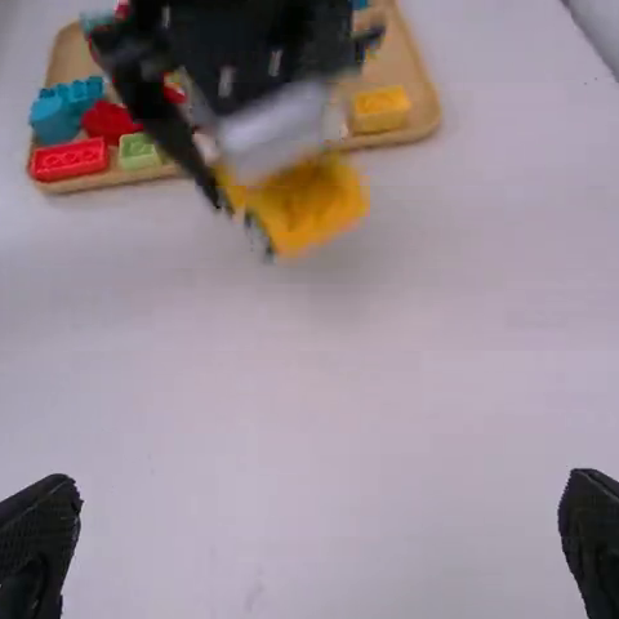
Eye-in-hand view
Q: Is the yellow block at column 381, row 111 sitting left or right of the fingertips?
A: Right.
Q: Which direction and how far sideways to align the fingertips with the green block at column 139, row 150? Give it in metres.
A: Left 0.159 m.
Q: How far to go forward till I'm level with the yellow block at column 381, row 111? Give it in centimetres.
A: Approx. 40.3 cm.
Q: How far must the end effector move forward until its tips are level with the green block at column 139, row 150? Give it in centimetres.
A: Approx. 38.5 cm.
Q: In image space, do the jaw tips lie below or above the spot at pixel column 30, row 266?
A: Below.
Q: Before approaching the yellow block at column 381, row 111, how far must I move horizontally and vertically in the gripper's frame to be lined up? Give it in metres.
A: Right 0.050 m and up 0.041 m.
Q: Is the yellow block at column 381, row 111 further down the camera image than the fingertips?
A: No.
